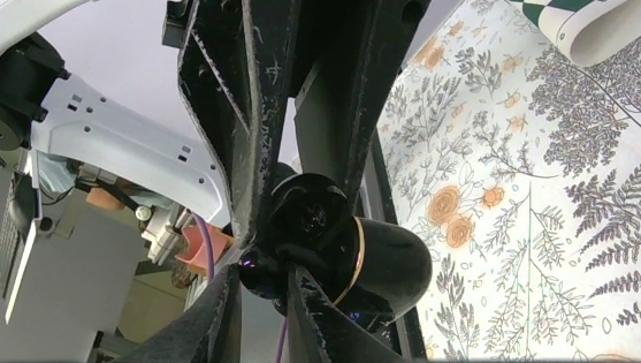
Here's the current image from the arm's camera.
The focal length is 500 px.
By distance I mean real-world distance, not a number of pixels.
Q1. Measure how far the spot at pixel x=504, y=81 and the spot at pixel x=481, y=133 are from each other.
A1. It comes to 5.2 centimetres.

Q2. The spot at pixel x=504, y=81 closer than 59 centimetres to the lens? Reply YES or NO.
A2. YES.

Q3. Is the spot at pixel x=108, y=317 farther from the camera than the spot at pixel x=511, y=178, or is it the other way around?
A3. The spot at pixel x=108, y=317 is deeper.

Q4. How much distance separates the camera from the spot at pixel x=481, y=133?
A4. It's about 46.5 centimetres away.

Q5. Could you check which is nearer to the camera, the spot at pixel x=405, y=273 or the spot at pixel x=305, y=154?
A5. The spot at pixel x=405, y=273, by the look of it.

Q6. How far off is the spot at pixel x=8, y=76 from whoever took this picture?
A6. I'd estimate 39.2 centimetres.

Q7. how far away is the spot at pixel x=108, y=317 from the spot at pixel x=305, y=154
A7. Just about 238.4 centimetres.

